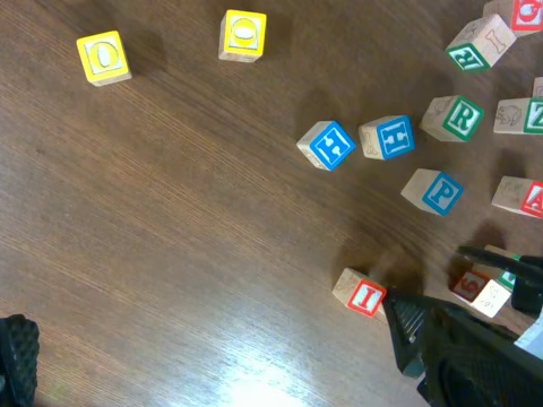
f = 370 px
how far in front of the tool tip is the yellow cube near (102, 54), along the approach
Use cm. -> Approximately 21.2 cm
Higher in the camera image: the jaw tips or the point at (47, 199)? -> The point at (47, 199)
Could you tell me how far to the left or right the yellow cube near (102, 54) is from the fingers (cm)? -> 8.2 cm to the left
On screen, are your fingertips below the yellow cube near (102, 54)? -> Yes
